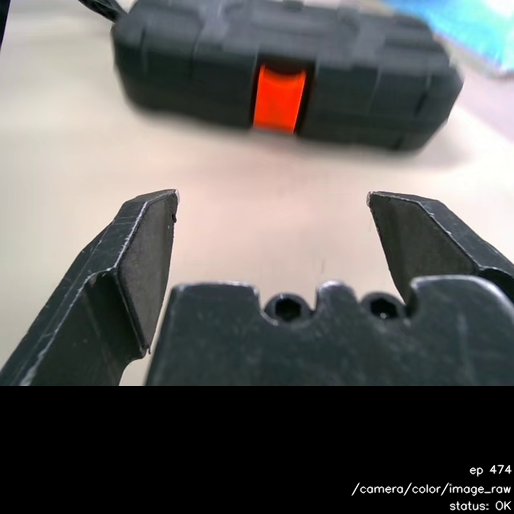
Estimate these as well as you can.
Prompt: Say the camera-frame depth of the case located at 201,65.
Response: I'd say 190 mm.

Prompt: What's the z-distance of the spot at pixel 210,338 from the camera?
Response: The spot at pixel 210,338 sits about 43 mm away.

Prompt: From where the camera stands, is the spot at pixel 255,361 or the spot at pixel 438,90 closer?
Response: the spot at pixel 255,361

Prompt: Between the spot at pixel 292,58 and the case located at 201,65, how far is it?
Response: Around 54 mm.

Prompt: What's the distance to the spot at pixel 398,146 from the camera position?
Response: About 228 mm.

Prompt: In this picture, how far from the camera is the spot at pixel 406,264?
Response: Around 84 mm.

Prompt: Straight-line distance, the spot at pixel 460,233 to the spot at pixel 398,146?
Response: Approximately 176 mm.

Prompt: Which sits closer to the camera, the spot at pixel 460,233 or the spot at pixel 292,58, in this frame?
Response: Looks like the spot at pixel 460,233.

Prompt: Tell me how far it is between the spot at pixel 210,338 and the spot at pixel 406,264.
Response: They're about 62 mm apart.

